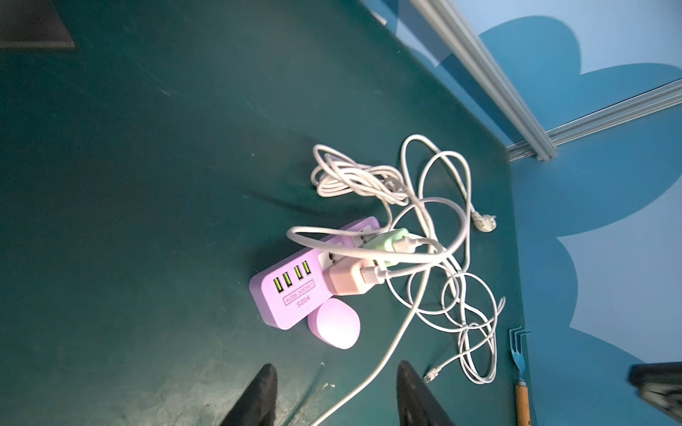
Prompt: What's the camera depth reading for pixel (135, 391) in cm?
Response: 16.6

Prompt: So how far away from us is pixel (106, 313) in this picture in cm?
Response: 16.2

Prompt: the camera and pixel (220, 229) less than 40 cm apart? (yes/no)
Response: Yes

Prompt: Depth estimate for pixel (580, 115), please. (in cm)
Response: 58.6

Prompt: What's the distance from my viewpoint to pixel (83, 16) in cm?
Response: 17.5

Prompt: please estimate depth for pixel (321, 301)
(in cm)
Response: 22.8

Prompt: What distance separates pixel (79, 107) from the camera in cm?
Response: 16.8

